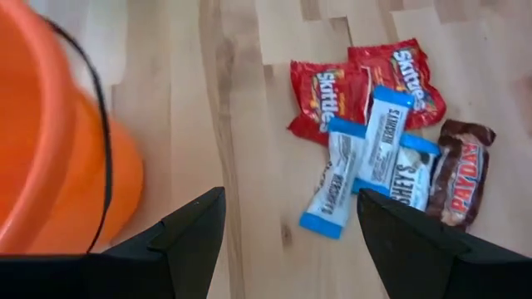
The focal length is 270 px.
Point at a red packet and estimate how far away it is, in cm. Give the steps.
Location: (331, 85)
Edge pixels: (297, 103), (367, 105)
Size in pixels = √((367 − 297)² + (105 − 103)²) = 70 px
Real size ≈ 6.0 cm
Distance = focal length × real size ÷ size in pixels = 270 × 6.0 ÷ 70 = 23.1 cm
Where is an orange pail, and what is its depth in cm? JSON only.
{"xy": [52, 157], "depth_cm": 9.9}
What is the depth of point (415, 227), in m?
0.07
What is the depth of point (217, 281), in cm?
21.1
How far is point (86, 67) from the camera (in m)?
0.26
